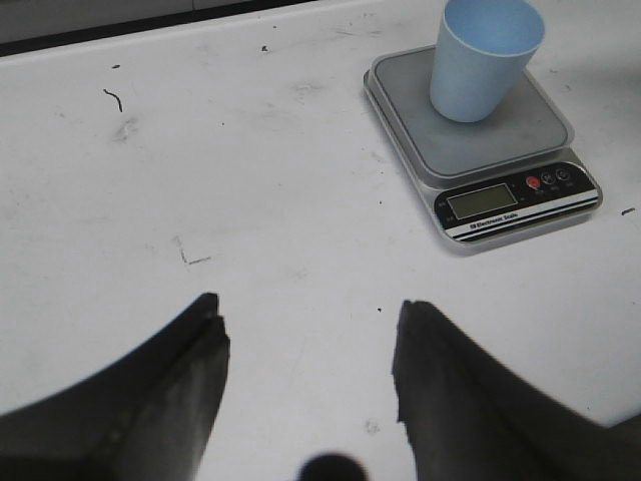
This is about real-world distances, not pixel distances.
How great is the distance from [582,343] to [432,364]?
318mm

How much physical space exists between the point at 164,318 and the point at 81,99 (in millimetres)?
239

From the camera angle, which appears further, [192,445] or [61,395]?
[192,445]

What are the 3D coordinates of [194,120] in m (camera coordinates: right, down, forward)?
(-0.117, -0.090, 0.456)

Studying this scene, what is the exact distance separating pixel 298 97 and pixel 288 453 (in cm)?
31.3

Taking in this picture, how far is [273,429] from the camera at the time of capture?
1.053 feet

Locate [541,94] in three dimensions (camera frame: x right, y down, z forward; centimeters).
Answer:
(19.7, -11.1, 44.4)

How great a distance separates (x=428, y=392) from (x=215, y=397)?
0.046 m

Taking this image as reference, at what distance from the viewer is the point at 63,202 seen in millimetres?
402

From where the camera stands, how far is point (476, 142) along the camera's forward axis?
0.410m

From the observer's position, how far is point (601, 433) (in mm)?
70

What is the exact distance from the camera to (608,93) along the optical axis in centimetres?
50.1

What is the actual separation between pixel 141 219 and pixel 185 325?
1.053ft

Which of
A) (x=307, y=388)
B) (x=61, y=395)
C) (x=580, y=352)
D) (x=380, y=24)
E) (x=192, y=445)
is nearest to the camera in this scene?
(x=61, y=395)

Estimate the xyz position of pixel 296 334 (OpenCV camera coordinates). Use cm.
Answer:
(-1.8, 8.4, 35.5)

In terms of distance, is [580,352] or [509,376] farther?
[580,352]

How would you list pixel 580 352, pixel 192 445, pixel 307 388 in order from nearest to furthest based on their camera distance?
pixel 192 445 → pixel 307 388 → pixel 580 352

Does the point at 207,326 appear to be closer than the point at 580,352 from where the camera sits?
Yes

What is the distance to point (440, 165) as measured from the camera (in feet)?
1.302

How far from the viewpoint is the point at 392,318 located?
1.197 ft

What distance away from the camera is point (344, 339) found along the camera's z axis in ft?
1.163

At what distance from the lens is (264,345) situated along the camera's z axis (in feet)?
1.146

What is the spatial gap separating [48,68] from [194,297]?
0.290 meters
